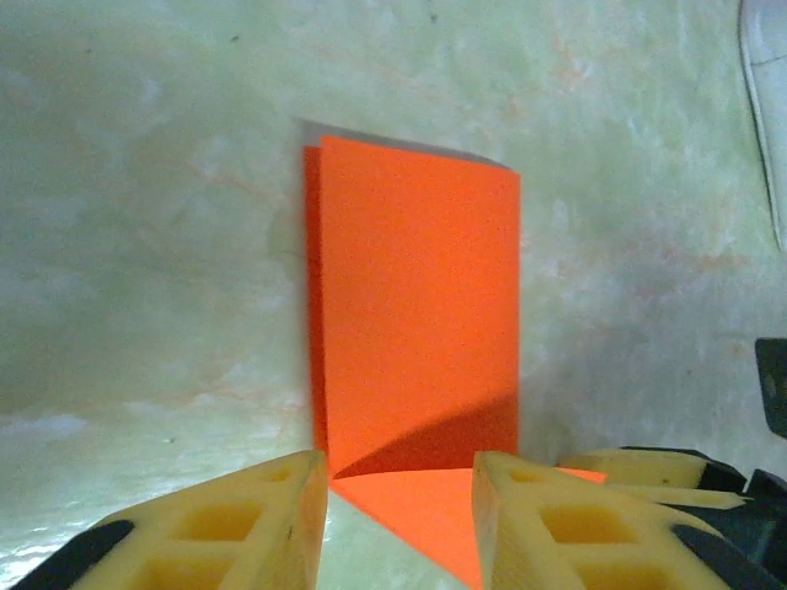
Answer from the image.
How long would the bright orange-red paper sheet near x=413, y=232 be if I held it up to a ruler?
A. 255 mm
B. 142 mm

B

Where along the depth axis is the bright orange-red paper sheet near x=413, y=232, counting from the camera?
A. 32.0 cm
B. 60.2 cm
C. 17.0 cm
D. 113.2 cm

C

